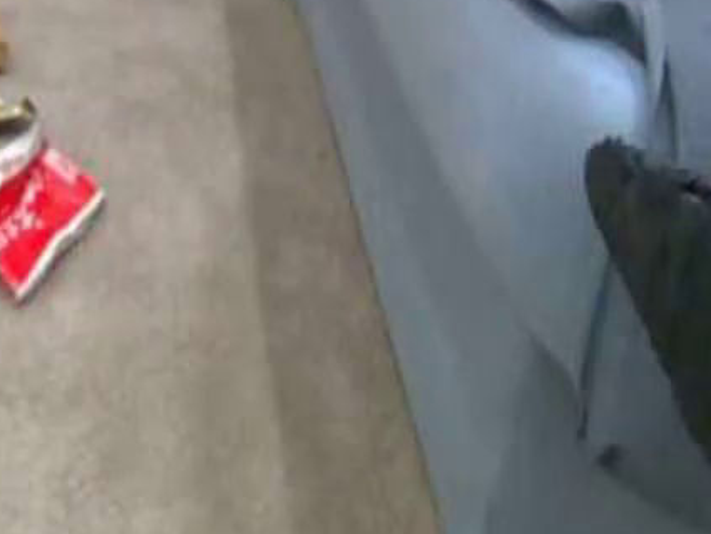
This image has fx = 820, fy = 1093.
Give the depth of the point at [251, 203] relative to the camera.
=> 88.2 cm
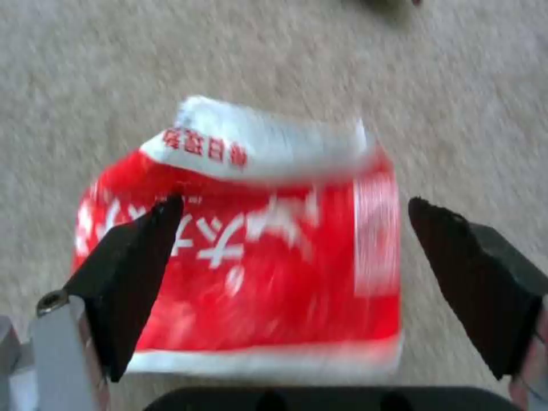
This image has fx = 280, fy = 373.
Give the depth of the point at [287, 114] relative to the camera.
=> 18.2 cm
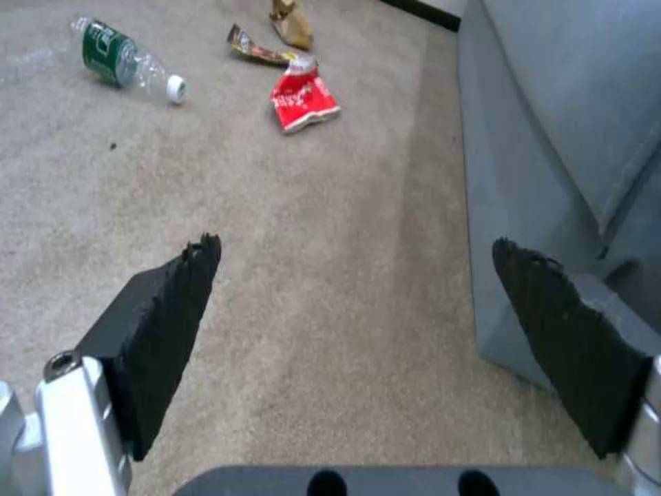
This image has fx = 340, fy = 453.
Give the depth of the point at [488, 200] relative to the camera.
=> 47.4 cm
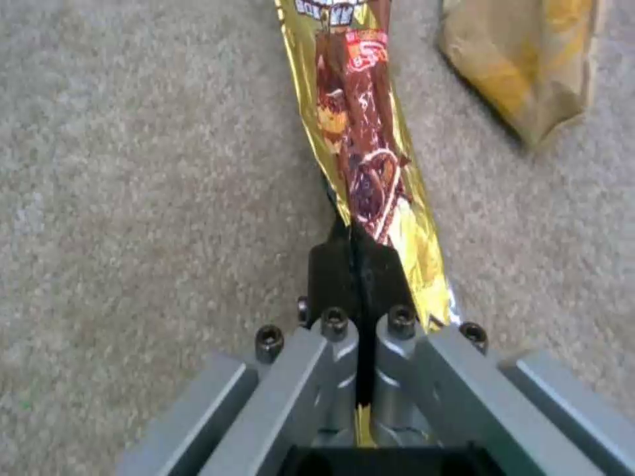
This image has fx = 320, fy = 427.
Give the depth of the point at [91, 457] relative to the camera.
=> 10.0 cm
